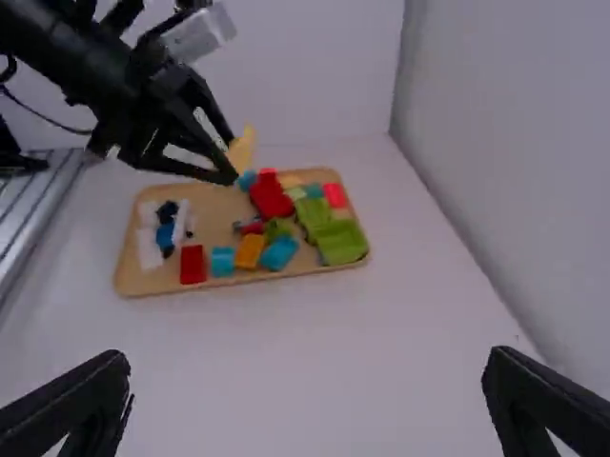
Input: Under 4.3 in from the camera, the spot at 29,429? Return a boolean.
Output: true
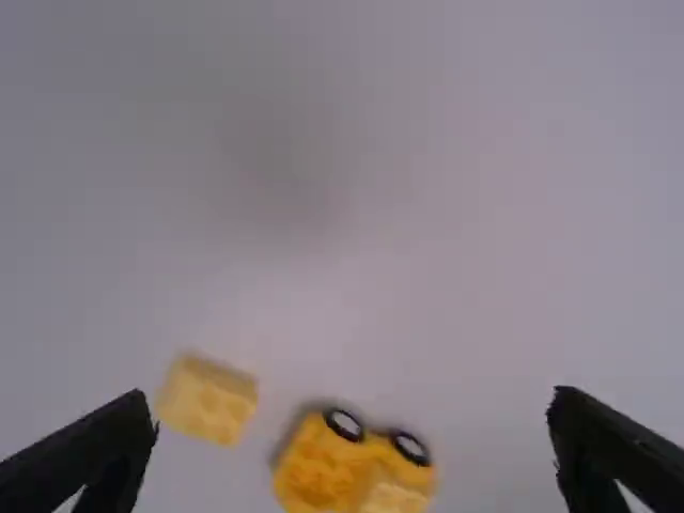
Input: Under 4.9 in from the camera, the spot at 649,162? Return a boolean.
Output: false
